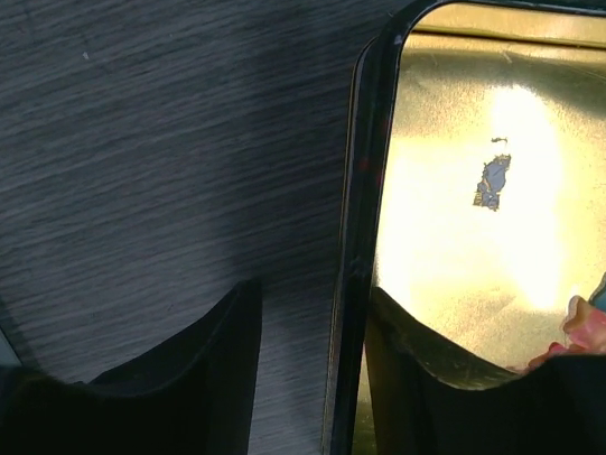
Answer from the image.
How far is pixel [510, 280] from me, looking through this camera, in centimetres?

15.2 centimetres

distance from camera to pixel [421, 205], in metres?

0.146 metres

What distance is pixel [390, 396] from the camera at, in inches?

3.6 inches

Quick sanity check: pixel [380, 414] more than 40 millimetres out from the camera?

yes

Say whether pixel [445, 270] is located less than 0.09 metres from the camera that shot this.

no

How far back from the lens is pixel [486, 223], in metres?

0.147 metres

